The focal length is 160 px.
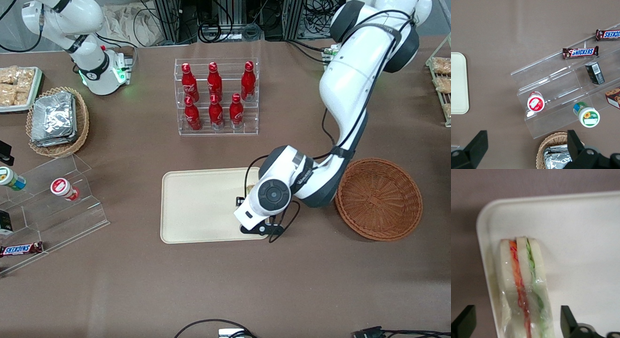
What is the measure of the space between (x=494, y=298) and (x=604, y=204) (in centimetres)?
19.9

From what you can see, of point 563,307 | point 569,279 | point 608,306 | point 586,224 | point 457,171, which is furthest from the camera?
point 608,306

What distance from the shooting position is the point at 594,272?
23.6 cm

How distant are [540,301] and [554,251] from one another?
3.01 inches

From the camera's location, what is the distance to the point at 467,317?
0.423ft

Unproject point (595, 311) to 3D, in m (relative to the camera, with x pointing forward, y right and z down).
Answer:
(0.258, 0.097, 0.094)

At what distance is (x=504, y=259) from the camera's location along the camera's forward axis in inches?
7.46

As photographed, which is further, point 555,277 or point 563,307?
point 555,277

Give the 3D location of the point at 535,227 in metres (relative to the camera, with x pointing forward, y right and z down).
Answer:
(0.208, 0.000, -0.033)

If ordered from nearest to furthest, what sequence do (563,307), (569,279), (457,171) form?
(563,307) → (457,171) → (569,279)

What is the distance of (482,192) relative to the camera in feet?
0.625

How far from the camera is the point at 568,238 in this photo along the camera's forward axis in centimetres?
21.6

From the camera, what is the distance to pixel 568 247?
0.220m

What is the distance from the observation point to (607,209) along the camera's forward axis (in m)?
0.209

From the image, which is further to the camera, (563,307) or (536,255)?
(536,255)

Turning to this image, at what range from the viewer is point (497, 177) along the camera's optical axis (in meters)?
0.187

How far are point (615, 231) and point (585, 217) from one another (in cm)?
4.7

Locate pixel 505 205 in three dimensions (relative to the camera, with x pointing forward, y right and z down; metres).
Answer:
(0.196, -0.036, -0.058)

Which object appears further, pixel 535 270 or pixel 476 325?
pixel 476 325

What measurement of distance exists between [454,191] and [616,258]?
0.231 m

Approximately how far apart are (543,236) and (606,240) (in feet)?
0.288

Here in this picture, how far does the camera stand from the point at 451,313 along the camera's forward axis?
0.784 ft

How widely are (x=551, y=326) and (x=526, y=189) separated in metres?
0.159
